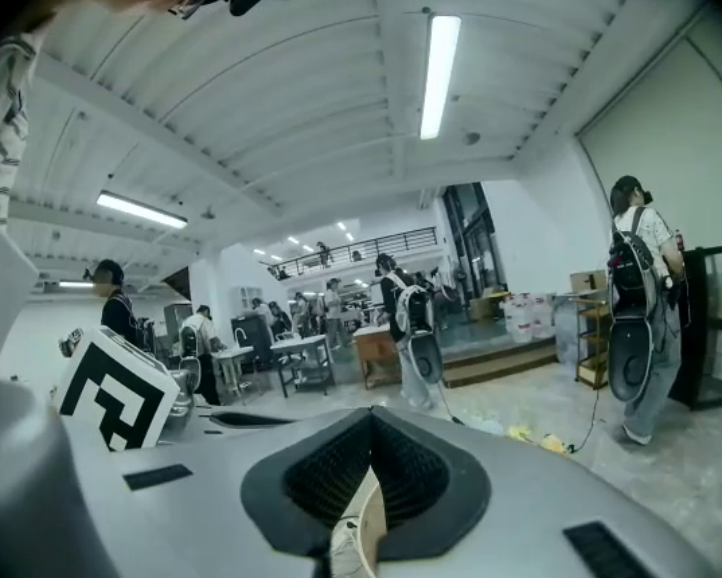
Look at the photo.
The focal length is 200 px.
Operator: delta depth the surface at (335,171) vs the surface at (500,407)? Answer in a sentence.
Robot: My estimate is 1.14 m.
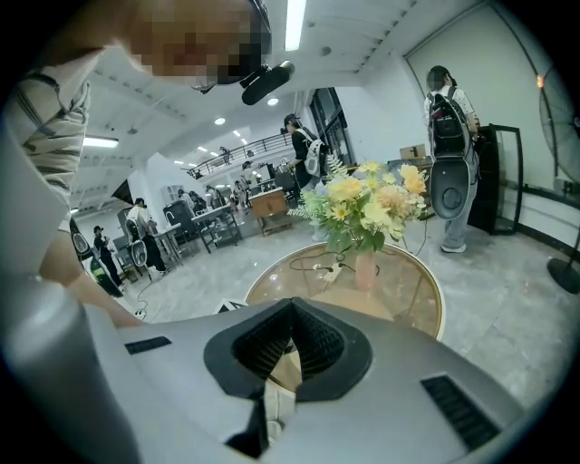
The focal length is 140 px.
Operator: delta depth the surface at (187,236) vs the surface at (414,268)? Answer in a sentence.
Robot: My estimate is 2.51 m.
